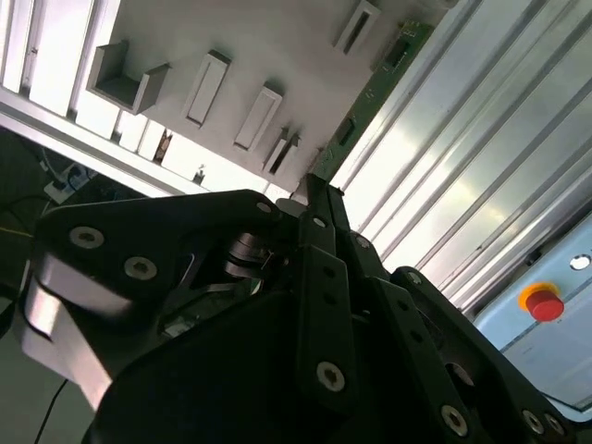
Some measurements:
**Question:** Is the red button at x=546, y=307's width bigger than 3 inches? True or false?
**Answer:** false

